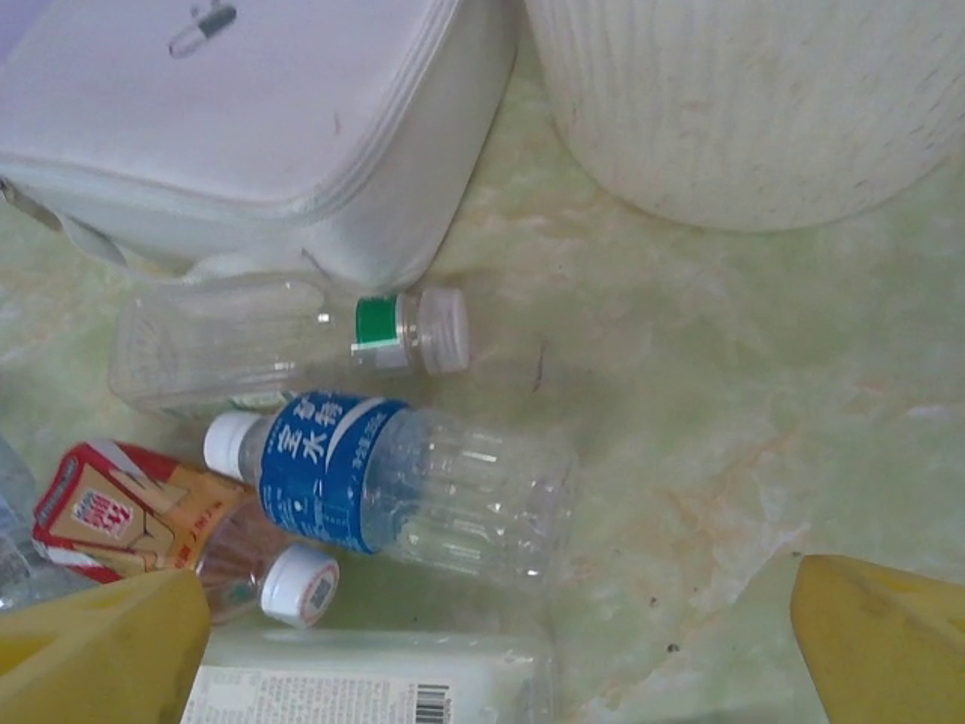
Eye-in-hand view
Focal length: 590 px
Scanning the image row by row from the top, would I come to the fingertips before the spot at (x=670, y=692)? Yes.
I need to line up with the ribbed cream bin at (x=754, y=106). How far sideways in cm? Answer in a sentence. The left-right offset of the ribbed cream bin at (x=754, y=106) with respect to the end effector is 9.3 cm to the right.
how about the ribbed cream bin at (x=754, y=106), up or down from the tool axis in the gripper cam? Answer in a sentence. In this camera frame, the fingers aim at the ribbed cream bin at (x=754, y=106) once they move up.
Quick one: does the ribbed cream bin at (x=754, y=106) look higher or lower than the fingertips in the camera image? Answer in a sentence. The ribbed cream bin at (x=754, y=106) is higher in the camera image.
